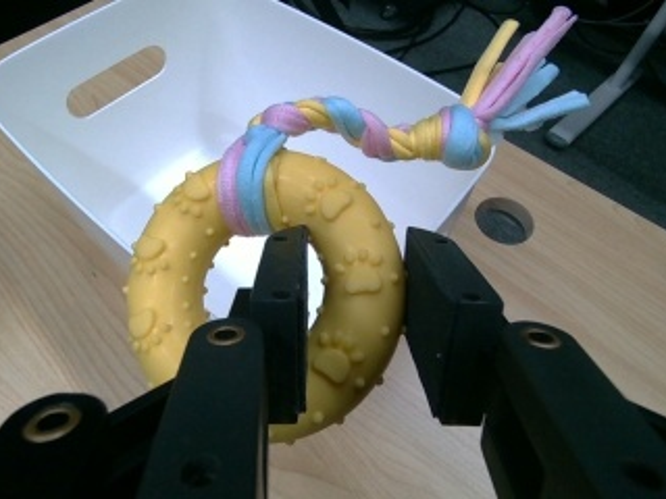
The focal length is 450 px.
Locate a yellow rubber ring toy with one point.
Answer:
(190, 290)

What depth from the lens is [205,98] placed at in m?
0.388

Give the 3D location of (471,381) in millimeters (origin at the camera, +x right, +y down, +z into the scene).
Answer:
(24, 23, 79)

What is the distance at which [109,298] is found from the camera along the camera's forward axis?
341 mm

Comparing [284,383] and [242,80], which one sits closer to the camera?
[284,383]

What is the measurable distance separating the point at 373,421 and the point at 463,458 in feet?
0.198

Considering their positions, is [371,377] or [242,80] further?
[242,80]

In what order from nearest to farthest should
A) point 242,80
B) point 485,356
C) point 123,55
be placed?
point 485,356 < point 123,55 < point 242,80

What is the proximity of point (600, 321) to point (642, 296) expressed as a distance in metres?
0.044

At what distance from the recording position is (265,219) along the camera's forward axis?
0.106 m

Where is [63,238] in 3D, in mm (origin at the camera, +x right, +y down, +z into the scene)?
(-225, -10, 369)

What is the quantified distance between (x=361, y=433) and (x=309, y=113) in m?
0.236

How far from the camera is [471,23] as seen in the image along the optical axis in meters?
1.569

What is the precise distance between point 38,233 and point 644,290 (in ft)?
1.615

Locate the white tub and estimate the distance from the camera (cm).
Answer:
[26, 84], 27.4 cm

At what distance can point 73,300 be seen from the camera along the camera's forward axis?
0.340 meters

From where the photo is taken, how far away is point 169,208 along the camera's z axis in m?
0.109

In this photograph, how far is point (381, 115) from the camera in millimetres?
302

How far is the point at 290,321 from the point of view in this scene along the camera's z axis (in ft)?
0.243
